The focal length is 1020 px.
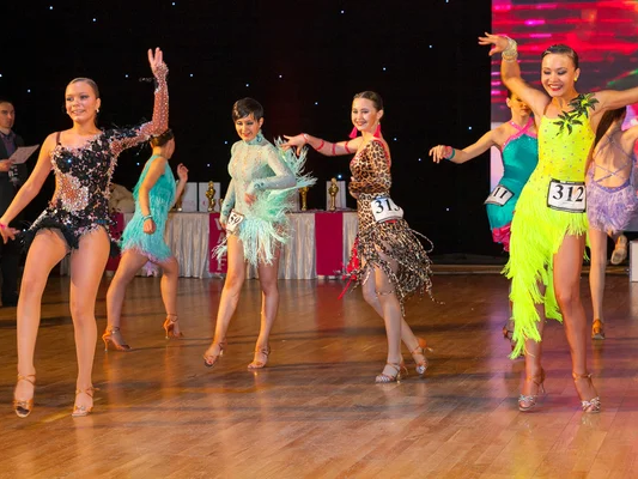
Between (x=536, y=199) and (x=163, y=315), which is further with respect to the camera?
(x=163, y=315)

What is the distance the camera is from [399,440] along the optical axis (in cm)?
399

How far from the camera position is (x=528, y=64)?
36.2 feet

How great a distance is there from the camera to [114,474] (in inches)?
141

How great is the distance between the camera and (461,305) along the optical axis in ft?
27.0

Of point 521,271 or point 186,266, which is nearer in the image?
point 521,271

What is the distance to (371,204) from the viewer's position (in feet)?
17.0

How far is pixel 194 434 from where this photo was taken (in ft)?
13.5

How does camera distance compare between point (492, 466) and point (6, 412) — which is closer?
point (492, 466)

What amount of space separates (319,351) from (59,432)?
7.21 ft

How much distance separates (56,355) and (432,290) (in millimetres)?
4374

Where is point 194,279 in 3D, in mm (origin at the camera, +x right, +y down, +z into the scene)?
(-1285, 414, 10551)

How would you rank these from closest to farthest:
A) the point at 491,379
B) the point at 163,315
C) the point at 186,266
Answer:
the point at 491,379, the point at 163,315, the point at 186,266

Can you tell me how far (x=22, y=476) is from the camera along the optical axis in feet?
11.7

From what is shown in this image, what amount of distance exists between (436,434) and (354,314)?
12.0 feet

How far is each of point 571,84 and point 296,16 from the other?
26.7 ft

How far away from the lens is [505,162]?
6.03 metres

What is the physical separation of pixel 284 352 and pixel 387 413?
5.61ft

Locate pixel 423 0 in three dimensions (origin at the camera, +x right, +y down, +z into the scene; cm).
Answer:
(119, -273, 1165)

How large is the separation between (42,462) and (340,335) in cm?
319

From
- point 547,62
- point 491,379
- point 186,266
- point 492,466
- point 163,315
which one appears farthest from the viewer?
point 186,266

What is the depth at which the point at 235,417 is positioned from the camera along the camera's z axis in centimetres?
441

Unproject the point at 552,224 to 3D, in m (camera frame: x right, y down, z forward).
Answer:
(0.98, -0.06, 4.30)
